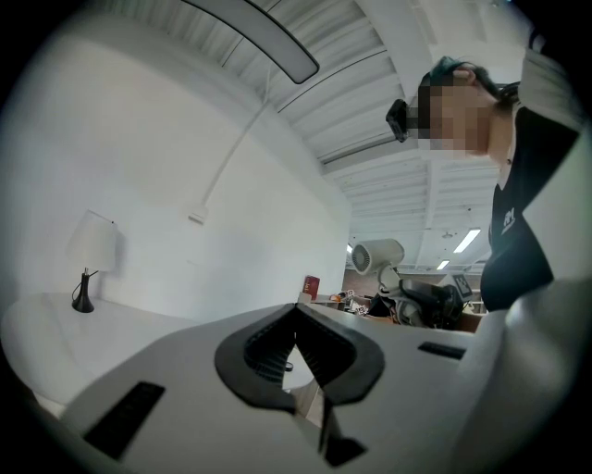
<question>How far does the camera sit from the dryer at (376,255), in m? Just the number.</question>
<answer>0.262</answer>
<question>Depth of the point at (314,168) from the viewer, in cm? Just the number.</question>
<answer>154.9</answer>
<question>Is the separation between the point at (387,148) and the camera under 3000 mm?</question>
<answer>yes</answer>
